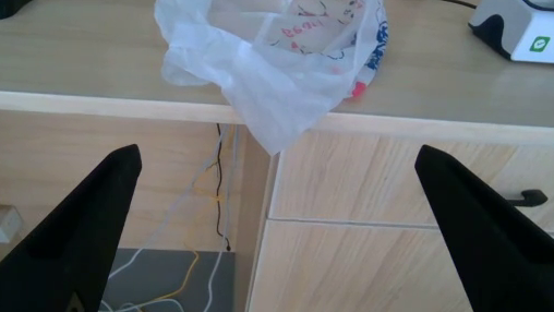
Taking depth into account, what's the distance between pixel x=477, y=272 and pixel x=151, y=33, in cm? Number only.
38.8
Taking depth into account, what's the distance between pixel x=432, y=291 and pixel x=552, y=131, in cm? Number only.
29.3
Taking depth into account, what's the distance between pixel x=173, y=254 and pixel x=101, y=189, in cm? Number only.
116.3
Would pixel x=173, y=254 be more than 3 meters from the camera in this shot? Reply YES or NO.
NO
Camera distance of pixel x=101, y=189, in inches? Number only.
3.8
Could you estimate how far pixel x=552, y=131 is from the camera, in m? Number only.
0.337
